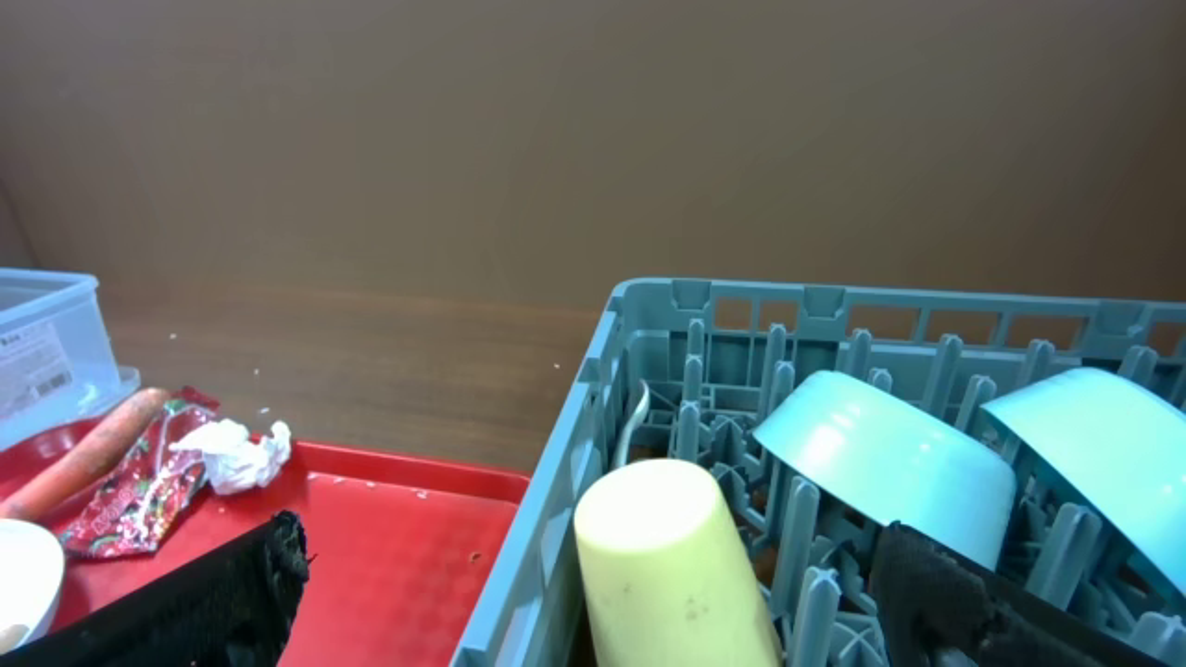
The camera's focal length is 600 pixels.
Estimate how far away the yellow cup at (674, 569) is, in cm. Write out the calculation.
Actual span: about 6.2 cm
Opposite edges: (583, 585), (746, 557)
Apparent span = sqrt((746 - 583)^2 + (585 - 557)^2) = 165 px
Depth = focal length * actual span / apparent span = 600 * 6.2 / 165 = 22.5 cm
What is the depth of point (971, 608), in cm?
7.2
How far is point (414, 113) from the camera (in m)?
0.63
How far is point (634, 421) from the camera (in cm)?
39.5
